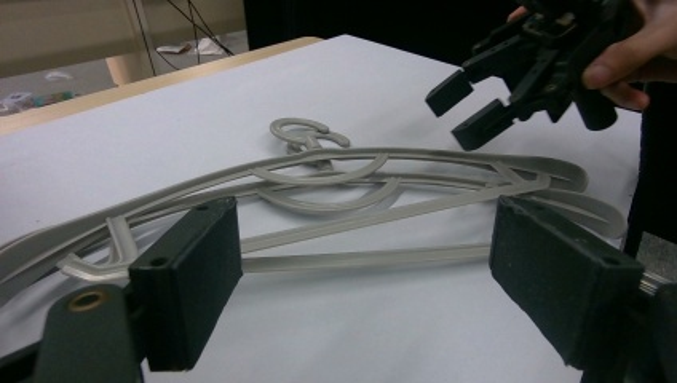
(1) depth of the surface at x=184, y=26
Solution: 63.0 inches
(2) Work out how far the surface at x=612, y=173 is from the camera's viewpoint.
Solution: 13.7 inches
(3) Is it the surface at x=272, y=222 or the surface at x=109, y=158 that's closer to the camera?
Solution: the surface at x=272, y=222
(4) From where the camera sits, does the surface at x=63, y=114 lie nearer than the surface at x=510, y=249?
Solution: no
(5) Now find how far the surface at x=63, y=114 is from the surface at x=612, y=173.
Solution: 24.8 inches
